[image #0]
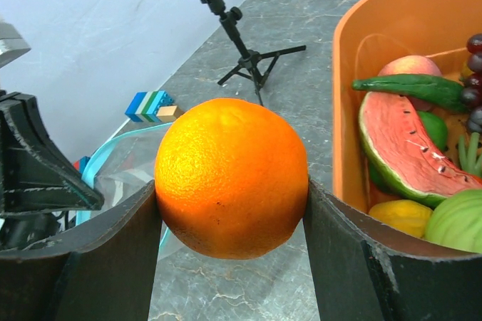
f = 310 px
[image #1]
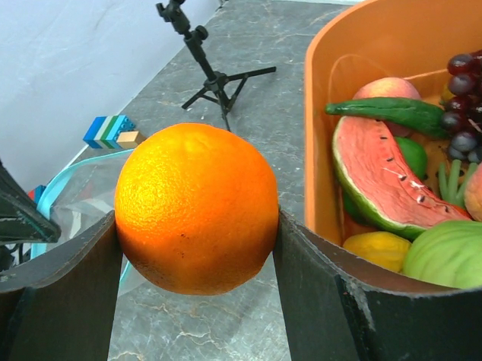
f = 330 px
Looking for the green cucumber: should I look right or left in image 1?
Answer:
right
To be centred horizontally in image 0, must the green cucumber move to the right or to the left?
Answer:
left
